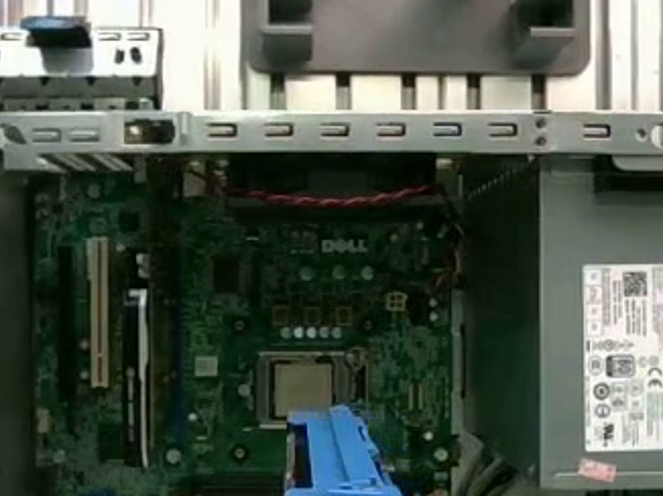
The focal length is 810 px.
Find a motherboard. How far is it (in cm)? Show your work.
Position in the image: (210, 307)
Endpoints: (35, 382), (452, 382)
Size in pixels = 452 - 35 = 417 px
Physical size ≈ 24.4 cm
Distance from the camera = focal length × physical size / size in pixels = 810 × 24.4 / 417 = 47.4 cm
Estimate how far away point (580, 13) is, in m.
0.484
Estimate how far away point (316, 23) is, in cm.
48.0
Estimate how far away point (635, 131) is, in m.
0.317
